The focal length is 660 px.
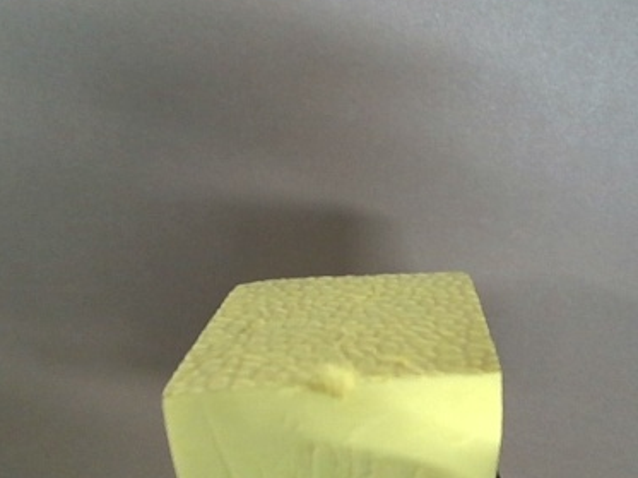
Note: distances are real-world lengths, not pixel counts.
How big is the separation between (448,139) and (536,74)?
35 mm

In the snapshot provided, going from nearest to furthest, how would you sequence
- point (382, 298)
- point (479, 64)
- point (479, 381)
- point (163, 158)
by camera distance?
point (479, 381), point (382, 298), point (479, 64), point (163, 158)

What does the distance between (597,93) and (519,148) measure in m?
0.031

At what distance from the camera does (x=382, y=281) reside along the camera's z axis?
0.155m

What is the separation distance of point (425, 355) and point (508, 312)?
0.126 metres

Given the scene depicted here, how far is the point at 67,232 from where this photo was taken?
0.246m

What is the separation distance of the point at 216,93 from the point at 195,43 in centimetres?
1.7

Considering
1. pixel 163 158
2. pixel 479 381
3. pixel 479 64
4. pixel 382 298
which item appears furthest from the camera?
pixel 163 158

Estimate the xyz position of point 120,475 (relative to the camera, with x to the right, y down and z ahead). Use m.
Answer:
(-0.077, 0.092, 0.270)

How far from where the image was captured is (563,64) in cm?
20.6

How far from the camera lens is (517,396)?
238mm

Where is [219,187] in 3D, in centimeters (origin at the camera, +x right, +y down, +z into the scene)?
(-3.4, -1.8, 23.3)

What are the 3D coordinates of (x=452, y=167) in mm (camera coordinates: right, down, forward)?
(45, -24, 220)

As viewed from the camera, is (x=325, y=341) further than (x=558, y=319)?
No

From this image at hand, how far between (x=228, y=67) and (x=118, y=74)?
1.46 inches

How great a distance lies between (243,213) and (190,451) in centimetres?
12.8

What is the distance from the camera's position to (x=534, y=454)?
0.800 feet

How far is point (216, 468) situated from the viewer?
4.52 inches

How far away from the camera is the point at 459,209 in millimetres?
223

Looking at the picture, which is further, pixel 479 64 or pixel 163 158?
pixel 163 158

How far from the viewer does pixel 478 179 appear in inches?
8.65

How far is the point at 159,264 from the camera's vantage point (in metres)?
0.244

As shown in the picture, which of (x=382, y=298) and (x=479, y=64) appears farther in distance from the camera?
(x=479, y=64)
